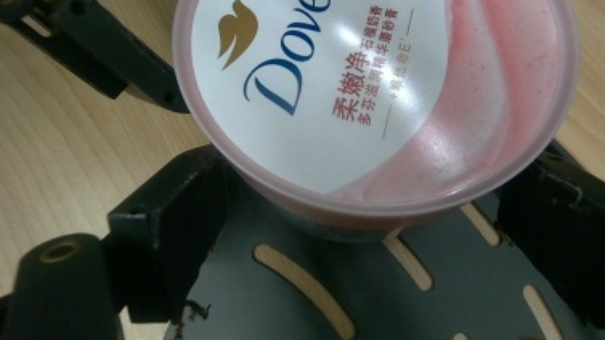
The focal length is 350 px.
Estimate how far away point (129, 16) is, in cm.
19.3
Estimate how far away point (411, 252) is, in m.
0.16
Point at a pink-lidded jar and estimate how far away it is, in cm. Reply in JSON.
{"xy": [377, 68], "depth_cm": 8.4}
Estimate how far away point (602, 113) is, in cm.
19.7
